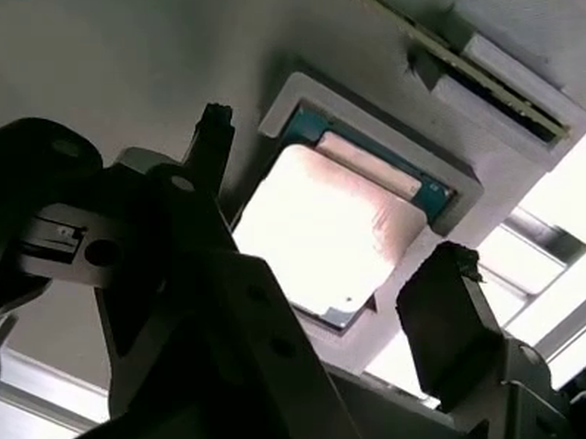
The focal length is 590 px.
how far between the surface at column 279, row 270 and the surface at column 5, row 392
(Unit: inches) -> about 5.2 inches
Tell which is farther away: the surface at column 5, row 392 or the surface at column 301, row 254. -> the surface at column 5, row 392
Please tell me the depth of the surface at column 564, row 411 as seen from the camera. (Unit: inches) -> about 4.1 inches
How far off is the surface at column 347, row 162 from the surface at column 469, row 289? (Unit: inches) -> about 1.7 inches
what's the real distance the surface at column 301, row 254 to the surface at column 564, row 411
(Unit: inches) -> about 3.0 inches
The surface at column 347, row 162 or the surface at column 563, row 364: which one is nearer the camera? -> the surface at column 347, row 162
